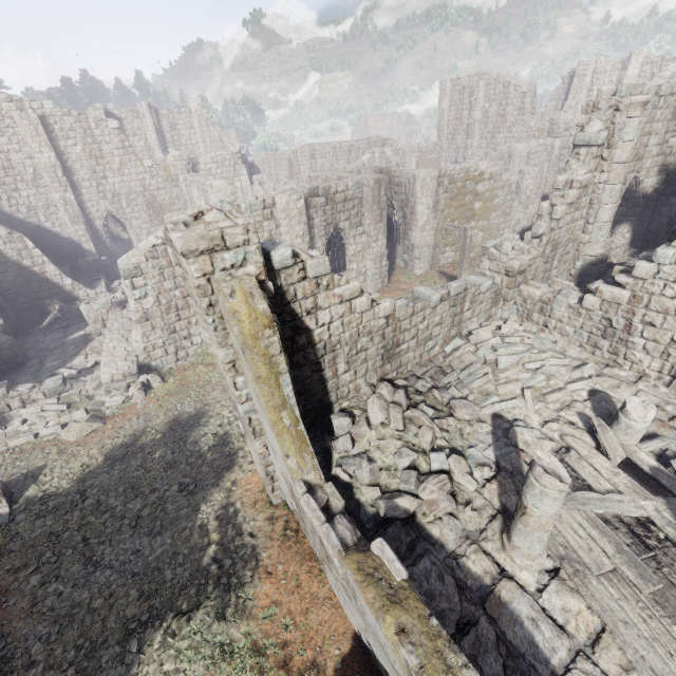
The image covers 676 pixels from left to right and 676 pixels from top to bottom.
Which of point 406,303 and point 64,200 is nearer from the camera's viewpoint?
point 406,303

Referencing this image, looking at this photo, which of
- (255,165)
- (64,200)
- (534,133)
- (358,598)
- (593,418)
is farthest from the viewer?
(255,165)

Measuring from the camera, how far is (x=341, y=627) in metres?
6.69

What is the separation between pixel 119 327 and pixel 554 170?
123 ft

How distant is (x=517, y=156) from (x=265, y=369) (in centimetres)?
3213

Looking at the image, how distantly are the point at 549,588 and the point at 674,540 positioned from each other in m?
2.39

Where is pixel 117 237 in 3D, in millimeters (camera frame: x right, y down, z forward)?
(-24026, -11005, 36875)

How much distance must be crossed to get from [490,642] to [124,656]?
23.0ft

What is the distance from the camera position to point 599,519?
247 inches

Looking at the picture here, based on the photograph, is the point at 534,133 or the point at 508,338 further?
the point at 534,133

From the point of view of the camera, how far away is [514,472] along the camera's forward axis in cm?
742

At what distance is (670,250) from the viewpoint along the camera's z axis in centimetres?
804

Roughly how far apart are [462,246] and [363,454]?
9.52 meters

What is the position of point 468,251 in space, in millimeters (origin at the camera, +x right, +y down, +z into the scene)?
(5165, -3408, 13383)

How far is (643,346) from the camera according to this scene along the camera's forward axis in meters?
9.19

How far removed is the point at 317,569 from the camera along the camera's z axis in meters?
7.65

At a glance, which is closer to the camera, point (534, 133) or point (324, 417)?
point (324, 417)

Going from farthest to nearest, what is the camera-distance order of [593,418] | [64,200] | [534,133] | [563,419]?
[534,133], [64,200], [563,419], [593,418]

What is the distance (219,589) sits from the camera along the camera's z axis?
7.54 m

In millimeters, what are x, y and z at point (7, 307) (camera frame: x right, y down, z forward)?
(-18692, -1705, 19141)

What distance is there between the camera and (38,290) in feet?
65.0

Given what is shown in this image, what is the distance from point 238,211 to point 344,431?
5.43 meters

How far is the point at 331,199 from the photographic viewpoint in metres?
16.9
